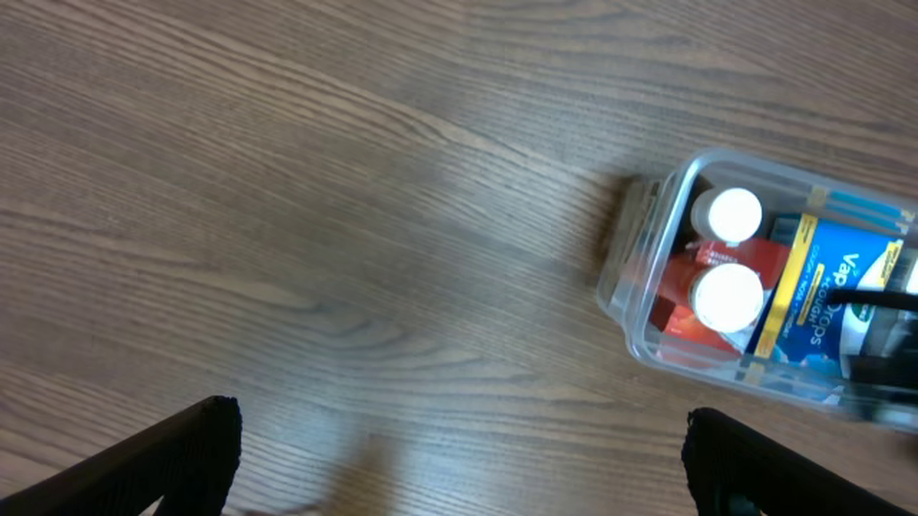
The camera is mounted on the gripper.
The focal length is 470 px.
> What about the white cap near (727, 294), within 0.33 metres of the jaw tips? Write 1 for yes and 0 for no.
1
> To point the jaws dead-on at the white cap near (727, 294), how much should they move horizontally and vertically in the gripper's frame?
0.131 metres to the right, 0.043 metres down
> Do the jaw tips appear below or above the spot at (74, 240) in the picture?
below
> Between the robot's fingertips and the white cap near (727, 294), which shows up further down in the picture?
the robot's fingertips
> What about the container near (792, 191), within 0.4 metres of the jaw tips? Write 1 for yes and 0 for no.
1
